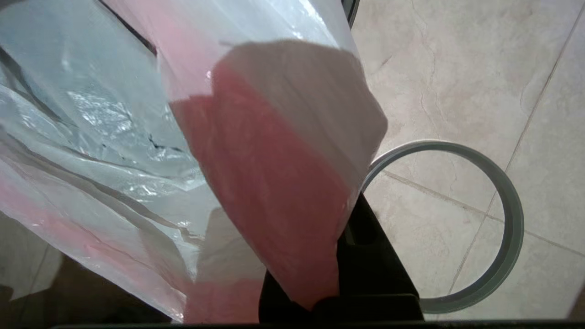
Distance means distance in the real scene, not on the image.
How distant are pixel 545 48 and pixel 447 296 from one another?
1.270 ft

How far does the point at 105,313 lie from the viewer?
462mm

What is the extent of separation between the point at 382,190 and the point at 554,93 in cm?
28.1

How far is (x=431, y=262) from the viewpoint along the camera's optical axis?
44.0 cm

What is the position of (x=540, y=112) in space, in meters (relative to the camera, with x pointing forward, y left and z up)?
(0.417, -0.357, 0.076)

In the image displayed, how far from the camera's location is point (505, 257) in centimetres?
43.3

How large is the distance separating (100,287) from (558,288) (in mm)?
707

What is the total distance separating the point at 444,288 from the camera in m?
0.442

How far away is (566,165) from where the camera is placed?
1.380 feet

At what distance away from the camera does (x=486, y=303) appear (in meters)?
0.441

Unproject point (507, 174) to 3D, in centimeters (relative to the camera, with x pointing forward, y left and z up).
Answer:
(42.6, -31.6, -1.4)

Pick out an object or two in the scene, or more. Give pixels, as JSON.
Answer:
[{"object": "grey hoop", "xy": [507, 219]}]

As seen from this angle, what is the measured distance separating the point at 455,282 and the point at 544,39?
14.71 inches

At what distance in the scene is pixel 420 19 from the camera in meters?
0.416

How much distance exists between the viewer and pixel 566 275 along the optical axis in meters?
0.433
